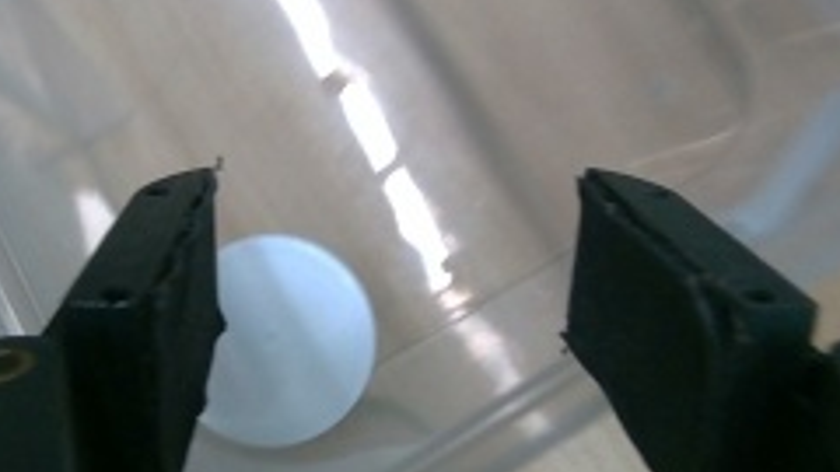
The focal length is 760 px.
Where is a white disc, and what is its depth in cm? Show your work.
Position in the image: (292, 354)
Edge pixels: (281, 445), (303, 243)
Size in pixels = √((303 - 281)² + (445 - 243)²) = 203 px
Real size ≈ 5.2 cm
Distance = focal length × real size / size in pixels = 760 × 5.2 / 203 = 19.5 cm
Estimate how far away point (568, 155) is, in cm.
21.3
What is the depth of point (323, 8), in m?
0.216
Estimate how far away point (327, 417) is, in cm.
19.8
